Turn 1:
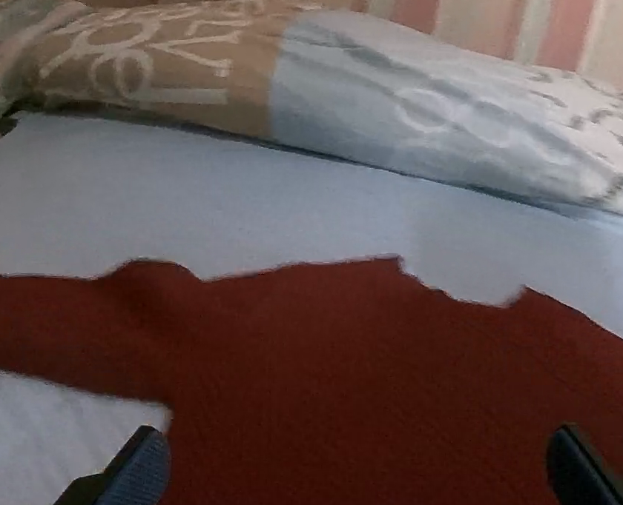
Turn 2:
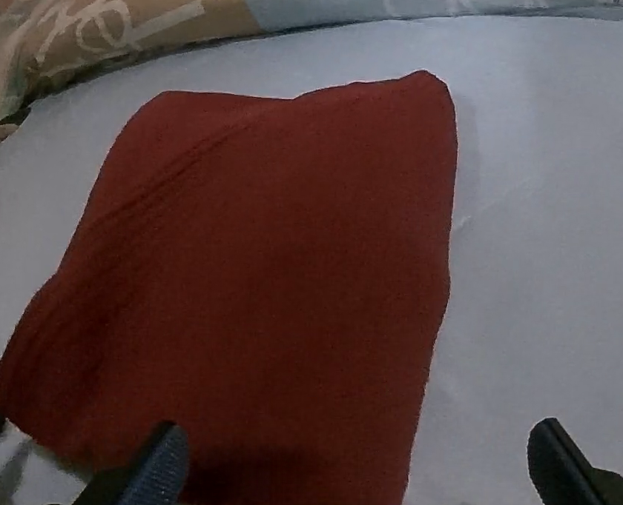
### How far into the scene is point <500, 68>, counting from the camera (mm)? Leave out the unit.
391

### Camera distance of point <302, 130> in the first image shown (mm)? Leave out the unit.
683

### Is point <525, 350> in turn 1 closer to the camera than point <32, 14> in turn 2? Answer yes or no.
yes

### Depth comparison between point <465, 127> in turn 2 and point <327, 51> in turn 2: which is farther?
point <327, 51> in turn 2

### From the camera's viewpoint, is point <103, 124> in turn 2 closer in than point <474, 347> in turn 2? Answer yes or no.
no

